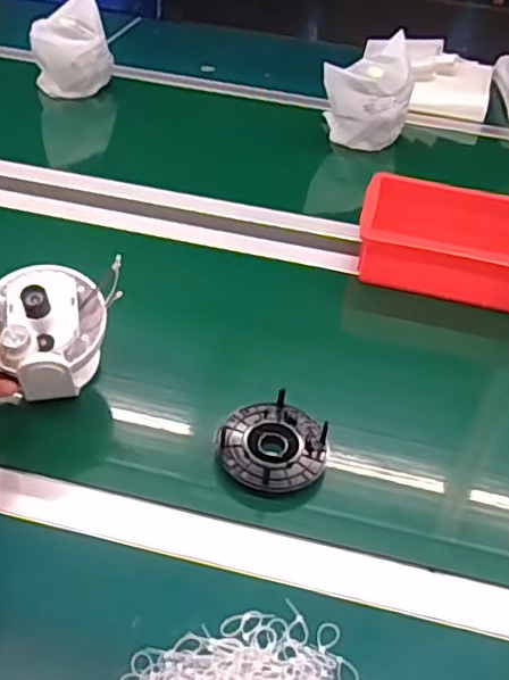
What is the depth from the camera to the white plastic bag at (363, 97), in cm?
109.9
